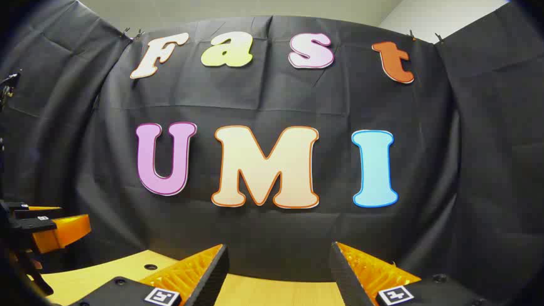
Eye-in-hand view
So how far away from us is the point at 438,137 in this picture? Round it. ~65 cm
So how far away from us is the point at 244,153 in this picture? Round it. ~71 cm
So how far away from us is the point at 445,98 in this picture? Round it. ~67 cm
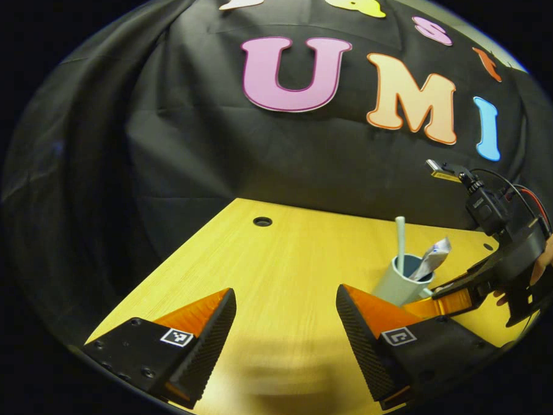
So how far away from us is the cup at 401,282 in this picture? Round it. ~22 cm
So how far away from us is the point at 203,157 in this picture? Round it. ~55 cm
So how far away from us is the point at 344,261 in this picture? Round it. ~38 cm
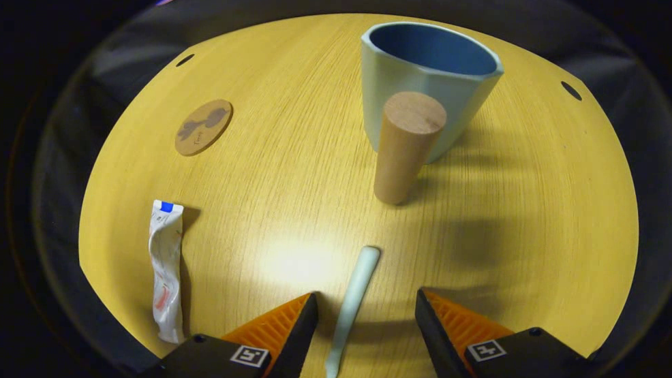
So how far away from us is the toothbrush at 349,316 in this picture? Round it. ~13 cm
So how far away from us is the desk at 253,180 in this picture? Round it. ~18 cm
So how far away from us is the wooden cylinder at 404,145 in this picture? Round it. ~8 cm
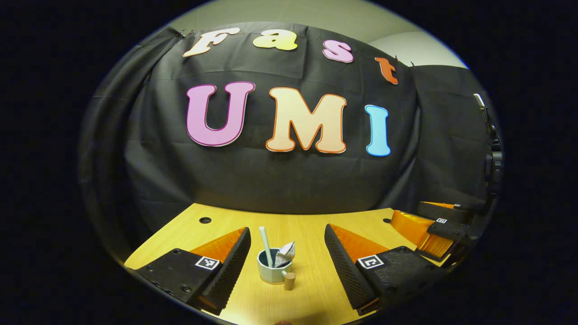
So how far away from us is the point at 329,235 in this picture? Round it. ~12 cm
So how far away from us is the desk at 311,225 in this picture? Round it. ~54 cm
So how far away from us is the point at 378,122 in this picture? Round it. ~59 cm
